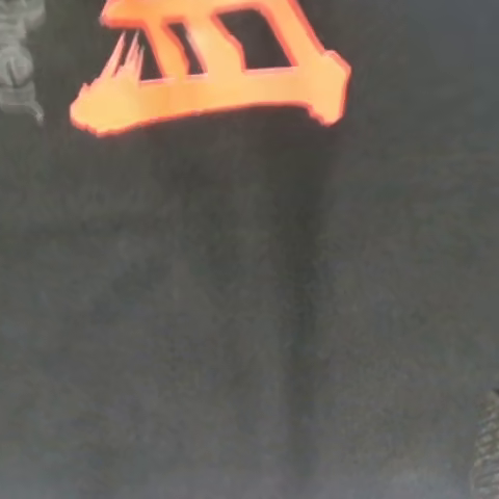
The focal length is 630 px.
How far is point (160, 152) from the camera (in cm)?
15.2
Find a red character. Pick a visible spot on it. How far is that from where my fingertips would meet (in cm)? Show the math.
Where the fingertips would meet: at (223, 409), depth ≈ 12.0 cm
Red character: at (208, 73), depth ≈ 14.5 cm
Forward = object depth − fingertip depth = 14.5 − 12.0 = 2.5 cm
Right of the fingertips ≈ -0.3 cm
Down from the fingertips ≈ -7.1 cm
Distance = √(forward² + right² + down²) = √(2.5² + (-0.3)² + (-7.1)²) = 7.5 cm
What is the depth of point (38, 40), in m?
0.148
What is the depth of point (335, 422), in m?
0.165
